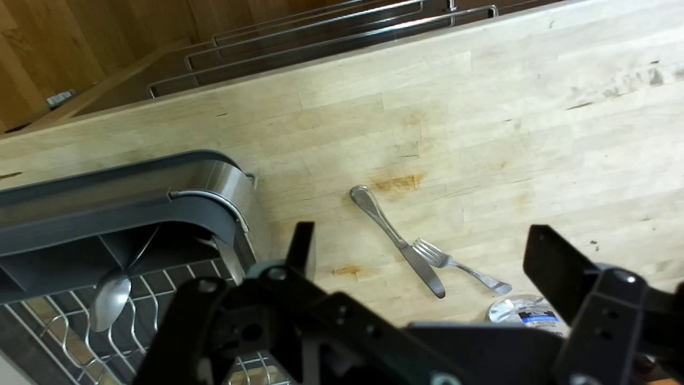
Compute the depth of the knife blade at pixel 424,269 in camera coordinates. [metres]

0.583

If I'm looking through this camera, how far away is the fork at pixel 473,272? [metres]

0.595

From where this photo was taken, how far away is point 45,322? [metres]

0.503

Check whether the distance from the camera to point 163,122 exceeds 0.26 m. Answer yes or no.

Yes

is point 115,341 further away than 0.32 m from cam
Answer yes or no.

Yes

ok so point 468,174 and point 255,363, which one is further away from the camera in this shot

point 255,363

